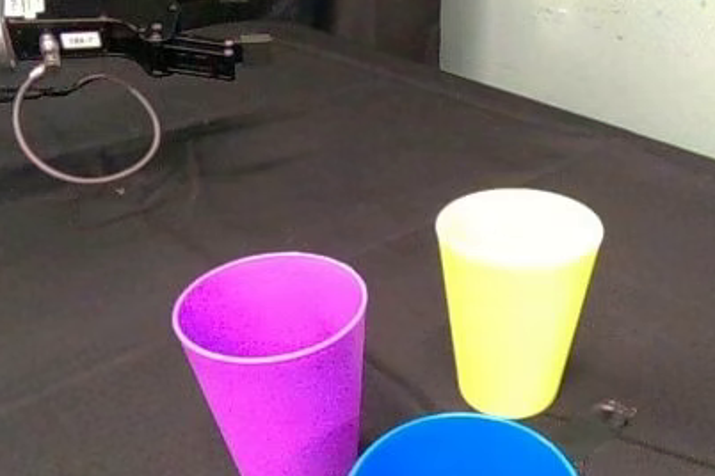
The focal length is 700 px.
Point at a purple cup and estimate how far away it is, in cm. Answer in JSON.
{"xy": [269, 325], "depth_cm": 26.5}
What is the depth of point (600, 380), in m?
0.318
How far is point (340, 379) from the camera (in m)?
0.226
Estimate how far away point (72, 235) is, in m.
0.444
